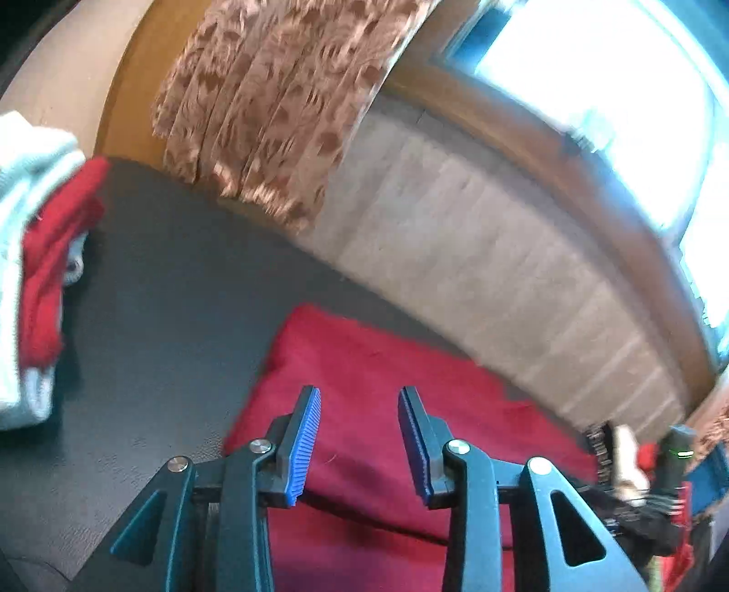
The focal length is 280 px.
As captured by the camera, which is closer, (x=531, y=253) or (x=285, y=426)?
(x=285, y=426)

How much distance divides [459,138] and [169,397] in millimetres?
564

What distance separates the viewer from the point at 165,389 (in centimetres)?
15.6

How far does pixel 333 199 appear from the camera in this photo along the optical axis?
1.824 feet

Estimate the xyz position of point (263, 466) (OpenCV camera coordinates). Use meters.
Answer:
(-0.029, 0.045, 0.073)

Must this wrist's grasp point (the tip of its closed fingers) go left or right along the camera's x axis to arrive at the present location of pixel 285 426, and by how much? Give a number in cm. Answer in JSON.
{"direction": "left", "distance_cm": 2.6}

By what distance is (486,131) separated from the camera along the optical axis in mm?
400

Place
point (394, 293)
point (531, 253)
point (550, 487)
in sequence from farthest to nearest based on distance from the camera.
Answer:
point (394, 293), point (531, 253), point (550, 487)

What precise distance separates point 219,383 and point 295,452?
0.437 feet

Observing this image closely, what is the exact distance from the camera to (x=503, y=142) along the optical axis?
40.0 centimetres

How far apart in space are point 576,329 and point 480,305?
242 mm

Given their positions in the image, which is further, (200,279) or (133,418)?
(200,279)

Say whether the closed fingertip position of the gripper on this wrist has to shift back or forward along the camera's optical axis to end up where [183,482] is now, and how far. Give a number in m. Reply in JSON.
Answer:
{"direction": "back", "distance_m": 0.073}

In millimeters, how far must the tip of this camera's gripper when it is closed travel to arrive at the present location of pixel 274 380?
74

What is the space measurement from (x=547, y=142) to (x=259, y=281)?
0.549 m

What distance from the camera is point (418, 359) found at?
0.276 m

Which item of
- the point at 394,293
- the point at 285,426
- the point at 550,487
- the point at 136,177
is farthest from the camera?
the point at 394,293

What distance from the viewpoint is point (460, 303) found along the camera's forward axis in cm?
57.0

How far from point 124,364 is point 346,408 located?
166 mm

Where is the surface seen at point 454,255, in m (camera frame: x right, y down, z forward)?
(0.189, -0.120, 0.532)

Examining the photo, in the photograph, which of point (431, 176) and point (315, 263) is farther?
point (431, 176)

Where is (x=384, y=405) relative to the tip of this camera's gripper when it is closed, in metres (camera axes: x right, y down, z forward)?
(0.019, 0.033, 0.077)

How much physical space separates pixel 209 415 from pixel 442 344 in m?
0.312

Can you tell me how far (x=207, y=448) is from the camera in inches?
5.71

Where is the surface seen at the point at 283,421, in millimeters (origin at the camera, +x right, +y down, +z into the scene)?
(-28, 39, 97)

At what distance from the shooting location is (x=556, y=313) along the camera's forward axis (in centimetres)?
50.2

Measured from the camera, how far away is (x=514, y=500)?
0.064 meters
